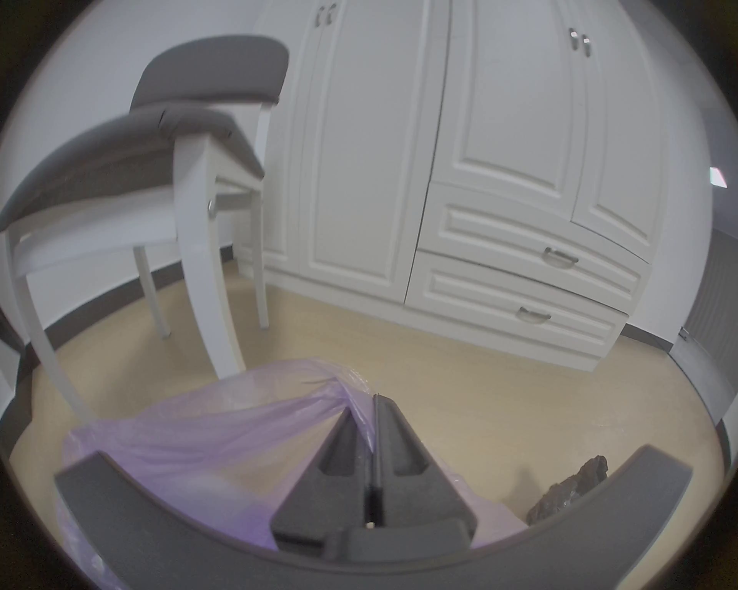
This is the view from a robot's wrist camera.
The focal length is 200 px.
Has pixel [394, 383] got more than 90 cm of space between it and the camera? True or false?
False
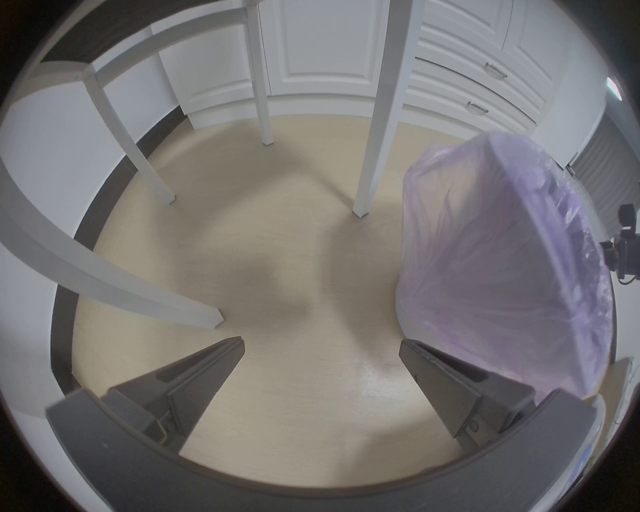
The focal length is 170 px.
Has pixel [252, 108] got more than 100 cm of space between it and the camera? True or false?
False
